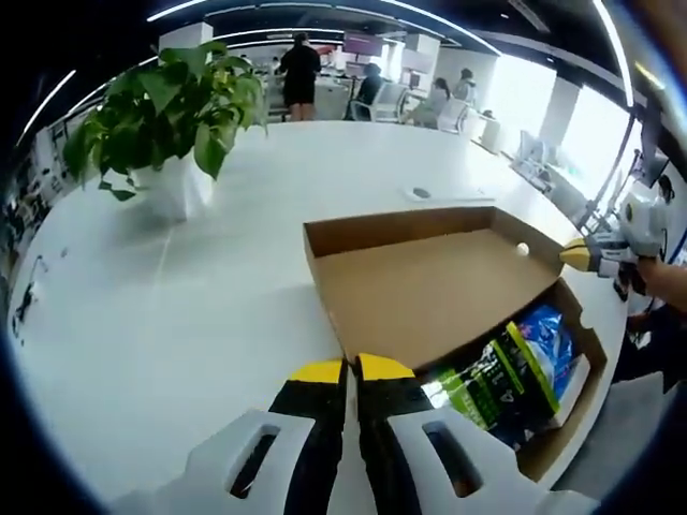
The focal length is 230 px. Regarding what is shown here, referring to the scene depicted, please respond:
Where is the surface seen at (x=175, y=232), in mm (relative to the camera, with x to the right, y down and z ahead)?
(-302, -40, 301)

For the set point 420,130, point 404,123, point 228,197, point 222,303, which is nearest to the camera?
point 222,303

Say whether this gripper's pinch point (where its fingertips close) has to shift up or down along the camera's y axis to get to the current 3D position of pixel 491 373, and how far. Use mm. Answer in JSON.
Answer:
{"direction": "down", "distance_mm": 54}

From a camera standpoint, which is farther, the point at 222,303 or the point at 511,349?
the point at 222,303

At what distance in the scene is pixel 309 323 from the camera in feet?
0.775

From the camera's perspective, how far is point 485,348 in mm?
173

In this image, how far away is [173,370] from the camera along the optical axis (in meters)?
0.165

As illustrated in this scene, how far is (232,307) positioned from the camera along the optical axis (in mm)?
234

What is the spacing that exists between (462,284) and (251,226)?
0.991 ft

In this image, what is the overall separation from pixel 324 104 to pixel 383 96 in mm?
759

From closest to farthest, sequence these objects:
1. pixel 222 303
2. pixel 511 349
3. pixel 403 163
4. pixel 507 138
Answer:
pixel 511 349 → pixel 222 303 → pixel 403 163 → pixel 507 138

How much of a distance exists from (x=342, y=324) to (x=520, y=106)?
18.373 feet

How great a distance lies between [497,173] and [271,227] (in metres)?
0.809

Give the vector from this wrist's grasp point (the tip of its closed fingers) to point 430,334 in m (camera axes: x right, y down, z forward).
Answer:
(0.060, 0.007, 0.028)

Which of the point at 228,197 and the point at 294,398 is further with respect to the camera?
the point at 228,197

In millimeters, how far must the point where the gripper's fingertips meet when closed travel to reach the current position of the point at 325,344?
109

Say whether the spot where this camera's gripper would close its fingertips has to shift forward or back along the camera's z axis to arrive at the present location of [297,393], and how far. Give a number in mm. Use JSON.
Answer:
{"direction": "back", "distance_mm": 49}

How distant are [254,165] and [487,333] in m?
0.543

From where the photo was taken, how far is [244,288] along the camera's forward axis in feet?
0.834

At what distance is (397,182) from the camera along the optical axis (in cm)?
48.0

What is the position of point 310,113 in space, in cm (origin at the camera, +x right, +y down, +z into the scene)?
(-48.1, -166.5, 224.8)

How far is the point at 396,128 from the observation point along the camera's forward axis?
848 mm

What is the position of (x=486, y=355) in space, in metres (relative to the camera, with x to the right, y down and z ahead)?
(0.123, 0.091, 0.166)

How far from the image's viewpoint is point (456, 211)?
0.876 ft

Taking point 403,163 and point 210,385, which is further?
point 403,163

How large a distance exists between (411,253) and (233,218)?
0.940ft

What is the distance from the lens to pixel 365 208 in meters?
0.394
